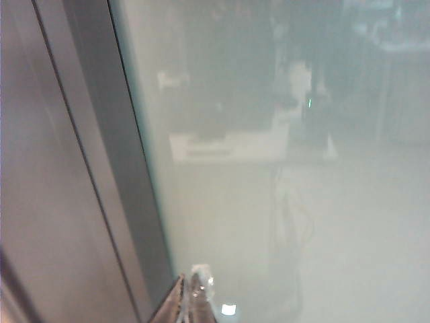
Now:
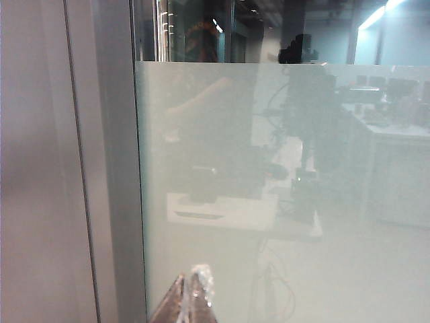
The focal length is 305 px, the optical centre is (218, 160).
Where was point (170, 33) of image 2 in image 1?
out of view
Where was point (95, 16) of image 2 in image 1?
out of view
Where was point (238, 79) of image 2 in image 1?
out of view
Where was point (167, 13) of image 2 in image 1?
out of view
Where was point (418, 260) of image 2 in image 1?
out of view
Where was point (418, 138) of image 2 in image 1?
out of view
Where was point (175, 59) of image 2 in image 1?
out of view
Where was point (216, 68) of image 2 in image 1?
out of view
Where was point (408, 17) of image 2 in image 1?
out of view
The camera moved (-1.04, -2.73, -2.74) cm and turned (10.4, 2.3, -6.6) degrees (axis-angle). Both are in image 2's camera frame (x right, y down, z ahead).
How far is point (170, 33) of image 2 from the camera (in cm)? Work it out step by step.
Same point in image 1: out of view, so can't triangulate
Depth by eye ≈ 31.9 cm
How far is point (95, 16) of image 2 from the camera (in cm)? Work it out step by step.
Same point in image 1: out of view, so can't triangulate
Depth by eye ≈ 26.4 cm
